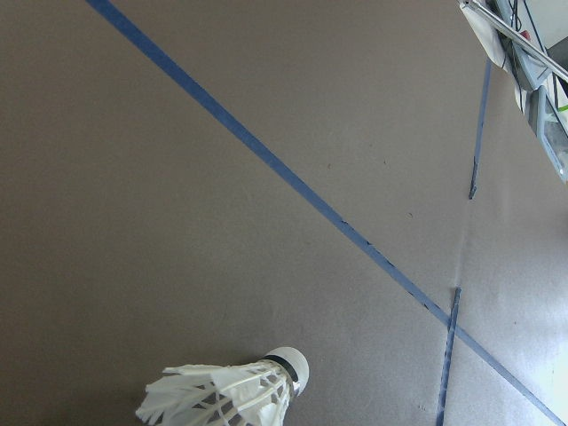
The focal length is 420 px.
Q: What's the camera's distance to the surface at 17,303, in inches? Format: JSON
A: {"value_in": 6.6}
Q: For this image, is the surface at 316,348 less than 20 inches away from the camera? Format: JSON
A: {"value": true}
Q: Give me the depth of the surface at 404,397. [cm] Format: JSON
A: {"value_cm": 32.1}
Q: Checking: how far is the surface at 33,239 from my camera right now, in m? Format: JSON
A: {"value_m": 0.175}
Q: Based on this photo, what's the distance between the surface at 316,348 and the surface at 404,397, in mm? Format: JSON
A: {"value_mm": 103}
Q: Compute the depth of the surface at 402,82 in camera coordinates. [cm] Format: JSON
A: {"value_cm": 41.2}
